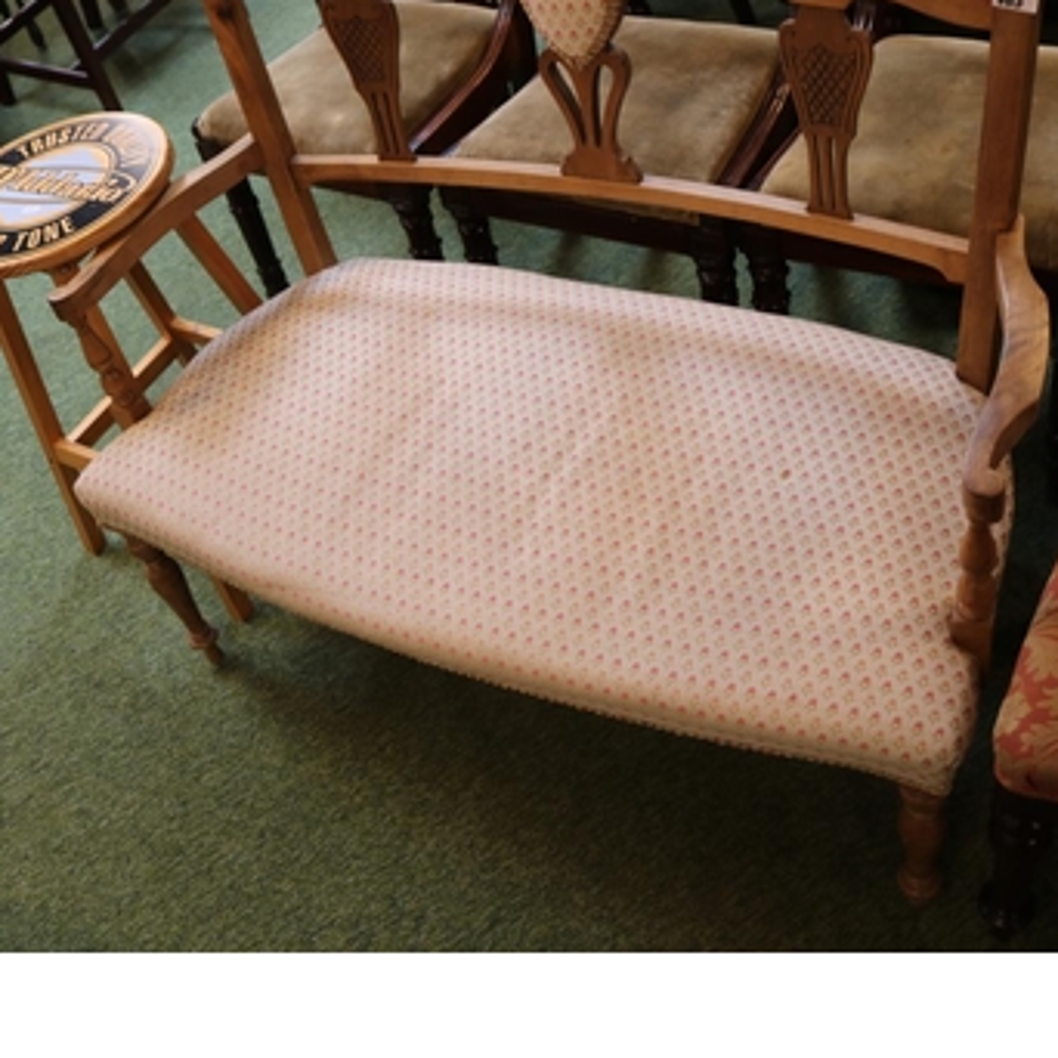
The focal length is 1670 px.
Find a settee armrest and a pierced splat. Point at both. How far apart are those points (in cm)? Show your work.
Settee armrest: pixel (1013, 369), depth ≈ 181.3 cm
Pierced splat: pixel (580, 44), depth ≈ 213.7 cm
Gap across the image ≈ 63.7 cm
Depth gap = 213.7 - 181.3 = 32.4 cm
Total distance = √(gap across the image² + depth gap²) = √(63.7² + 32.4²) = 71.5 cm
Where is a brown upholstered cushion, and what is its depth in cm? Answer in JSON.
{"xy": [945, 143], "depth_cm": 241.7}
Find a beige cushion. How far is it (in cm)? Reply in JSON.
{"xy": [586, 502], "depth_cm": 211.1}
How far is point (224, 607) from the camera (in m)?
2.696
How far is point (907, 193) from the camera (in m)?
2.370
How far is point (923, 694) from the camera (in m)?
1.860
